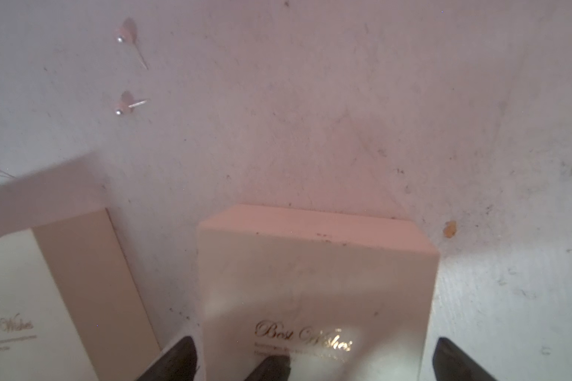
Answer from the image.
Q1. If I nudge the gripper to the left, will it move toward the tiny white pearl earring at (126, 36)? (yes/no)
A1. Yes.

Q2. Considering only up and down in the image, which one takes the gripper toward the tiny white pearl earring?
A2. Up.

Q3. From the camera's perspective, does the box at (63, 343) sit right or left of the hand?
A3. Left.

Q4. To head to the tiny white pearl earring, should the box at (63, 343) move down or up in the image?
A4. Up.

